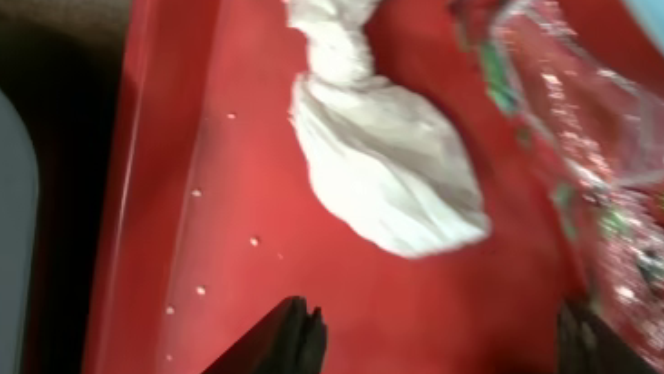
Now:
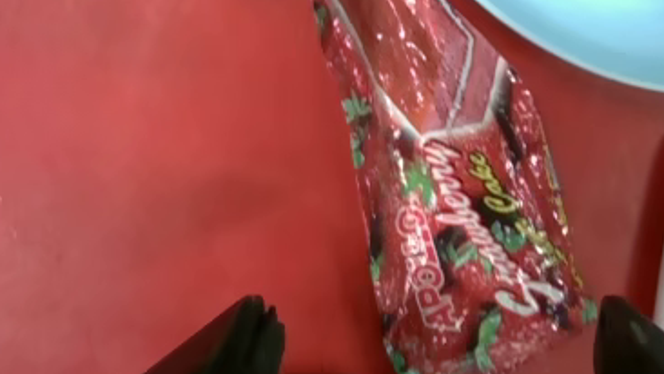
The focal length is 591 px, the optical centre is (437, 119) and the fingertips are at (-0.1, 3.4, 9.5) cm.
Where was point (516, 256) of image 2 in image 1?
out of view
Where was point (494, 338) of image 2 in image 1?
out of view
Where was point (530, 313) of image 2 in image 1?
out of view
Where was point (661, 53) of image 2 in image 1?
out of view
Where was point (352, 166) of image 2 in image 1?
[556, 207]
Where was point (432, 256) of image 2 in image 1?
[638, 277]
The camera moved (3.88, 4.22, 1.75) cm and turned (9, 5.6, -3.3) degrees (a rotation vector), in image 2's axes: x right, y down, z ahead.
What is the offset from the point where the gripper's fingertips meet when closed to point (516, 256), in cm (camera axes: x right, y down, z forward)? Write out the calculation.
In image 1: out of view, so can't triangulate
Estimated depth ≈ 14.8 cm
Right of the camera = (x - centre x) * depth / focal length = (516 - 437) * 14.8 / 591 = 2.0 cm
Down from the camera = (y - centre y) * depth / focal length = (256 - 119) * 14.8 / 591 = 3.4 cm
Offset = (right, down, depth) - fingertips = (2.0, 3.4, 14.8) - (-0.1, 3.4, 9.5) = (2.1, 0.0, 5.3) cm
Between the fingers? no
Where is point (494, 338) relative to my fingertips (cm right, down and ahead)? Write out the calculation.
In image 1: out of view, so can't triangulate
Estimated depth ≈ 15.1 cm
Right of the camera = (x - centre x) * depth / focal length = (494 - 437) * 15.1 / 591 = 1.5 cm
Down from the camera = (y - centre y) * depth / focal length = (338 - 119) * 15.1 / 591 = 5.6 cm
Offset = (right, down, depth) - fingertips = (1.5, 5.6, 15.1) - (-0.1, 3.4, 9.5) = (1.6, 2.2, 5.6) cm
Between the fingers? no
